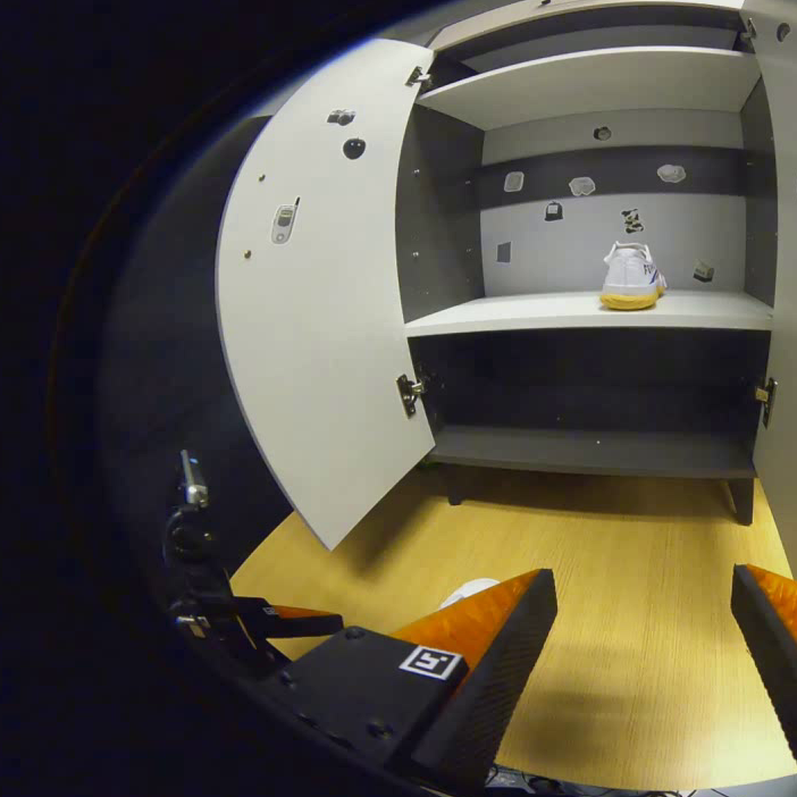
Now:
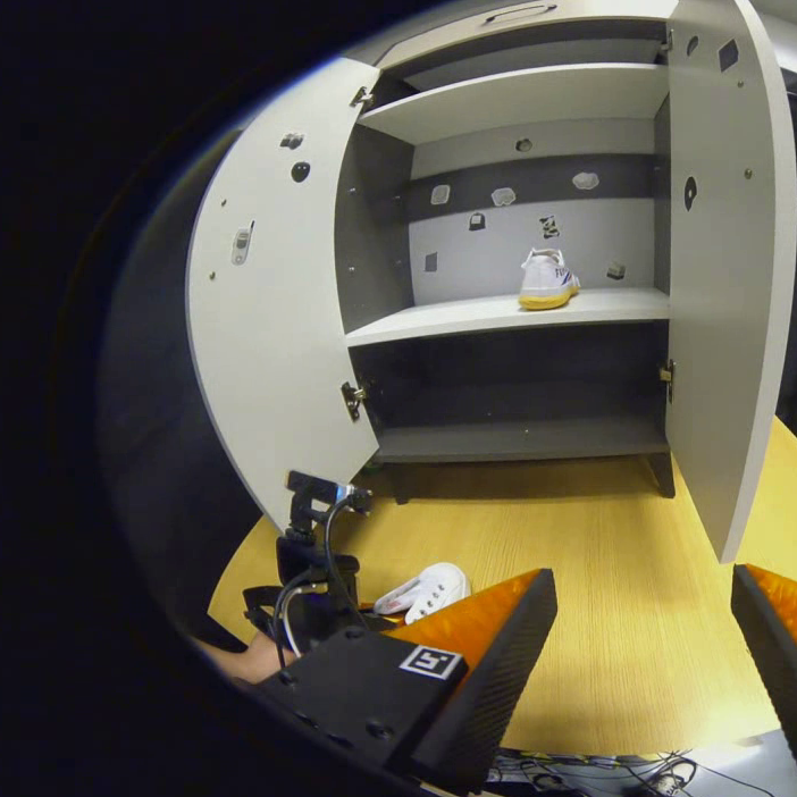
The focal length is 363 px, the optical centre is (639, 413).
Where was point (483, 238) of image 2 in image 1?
[559, 230]
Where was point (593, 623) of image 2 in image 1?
[645, 656]
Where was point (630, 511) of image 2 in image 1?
[701, 537]
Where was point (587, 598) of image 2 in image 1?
[642, 628]
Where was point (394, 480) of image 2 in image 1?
[447, 484]
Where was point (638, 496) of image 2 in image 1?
[712, 522]
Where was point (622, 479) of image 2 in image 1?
[697, 503]
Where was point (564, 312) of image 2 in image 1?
[650, 315]
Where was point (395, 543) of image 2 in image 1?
[441, 551]
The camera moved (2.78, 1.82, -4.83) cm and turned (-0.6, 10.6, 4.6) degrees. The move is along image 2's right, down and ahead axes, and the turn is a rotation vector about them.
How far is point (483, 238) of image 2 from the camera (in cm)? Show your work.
Match in image 1: (559, 230)
Lens distortion: too large to triangulate
Estimated depth ≈ 57.9 cm
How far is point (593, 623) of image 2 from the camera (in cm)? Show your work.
Match in image 1: (645, 656)
Lens distortion: too large to triangulate
Estimated depth ≈ 35.5 cm
